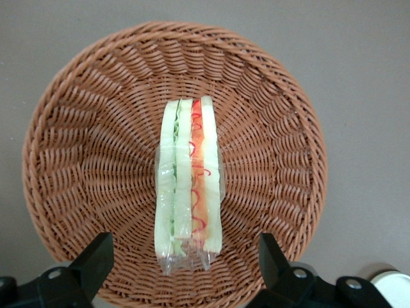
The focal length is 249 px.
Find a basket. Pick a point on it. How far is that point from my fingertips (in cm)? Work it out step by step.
Where the fingertips would meet: at (188, 237), depth ≈ 16.3 cm
Basket: at (77, 147), depth ≈ 27.0 cm
Ahead = object depth - fingertip depth = 27.0 - 16.3 = 10.7 cm
Right of the fingertips ≈ -12.9 cm
Down from the fingertips ≈ -6.3 cm
Total distance = sqrt(ahead^2 + right^2 + down^2) = sqrt(10.7^2 + (-12.9)^2 + (-6.3)^2) = 17.9 cm
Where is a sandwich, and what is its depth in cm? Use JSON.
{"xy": [189, 174], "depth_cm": 18.8}
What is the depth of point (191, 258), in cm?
17.9
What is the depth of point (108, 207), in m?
0.283
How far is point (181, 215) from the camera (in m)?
0.179
